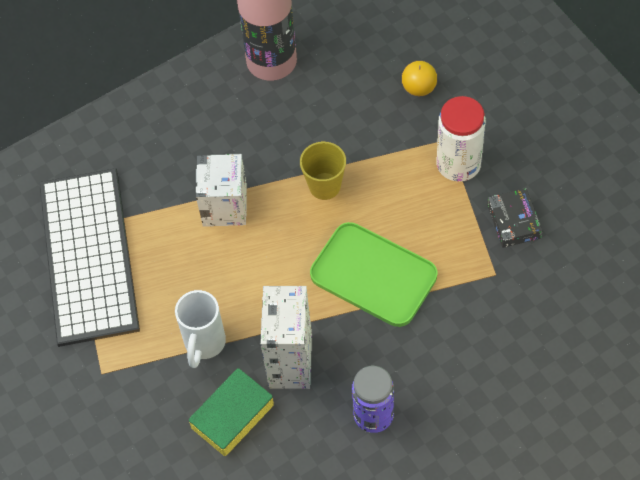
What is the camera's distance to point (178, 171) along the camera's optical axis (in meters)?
2.42

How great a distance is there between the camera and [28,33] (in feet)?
11.80

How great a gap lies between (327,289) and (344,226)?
0.389 ft

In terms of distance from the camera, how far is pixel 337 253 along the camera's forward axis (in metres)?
2.33

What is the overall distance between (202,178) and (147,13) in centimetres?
141.7

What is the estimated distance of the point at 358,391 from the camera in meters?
2.08

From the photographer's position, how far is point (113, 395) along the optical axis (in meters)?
2.23

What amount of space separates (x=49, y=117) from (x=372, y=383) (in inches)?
64.70

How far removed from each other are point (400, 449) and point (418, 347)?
170 mm

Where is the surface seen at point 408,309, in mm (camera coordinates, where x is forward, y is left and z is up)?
(2274, -139, -109)

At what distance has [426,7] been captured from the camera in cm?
255.9

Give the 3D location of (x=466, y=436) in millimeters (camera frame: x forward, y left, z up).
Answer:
(2176, -220, -295)

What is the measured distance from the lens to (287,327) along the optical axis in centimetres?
208.9

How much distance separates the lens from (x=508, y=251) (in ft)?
7.62

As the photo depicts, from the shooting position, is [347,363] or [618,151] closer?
[347,363]

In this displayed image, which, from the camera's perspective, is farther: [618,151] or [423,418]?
[618,151]
